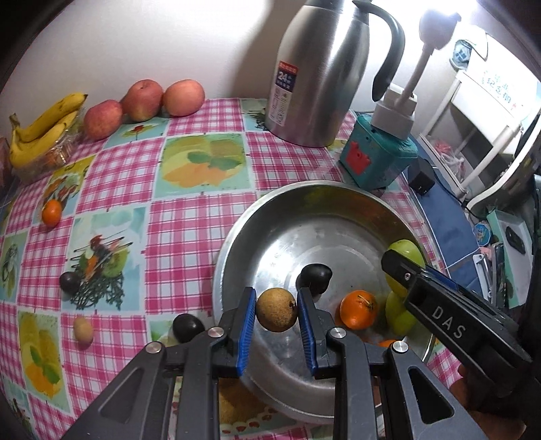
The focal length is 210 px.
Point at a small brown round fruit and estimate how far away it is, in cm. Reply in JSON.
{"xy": [277, 306], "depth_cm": 10.9}
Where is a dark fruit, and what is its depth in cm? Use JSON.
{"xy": [186, 326], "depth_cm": 14.0}
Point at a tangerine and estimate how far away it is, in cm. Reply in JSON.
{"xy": [359, 306], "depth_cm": 16.0}
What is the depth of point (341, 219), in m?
0.228
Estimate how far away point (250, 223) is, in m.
0.179
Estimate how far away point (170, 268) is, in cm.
17.7
